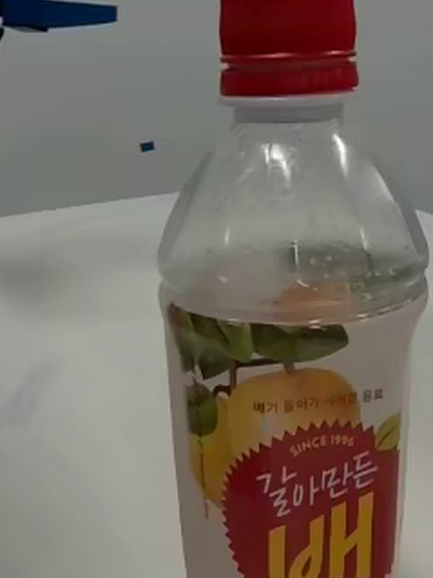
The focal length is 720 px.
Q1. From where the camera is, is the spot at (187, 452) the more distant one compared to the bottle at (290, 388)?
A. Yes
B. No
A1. A

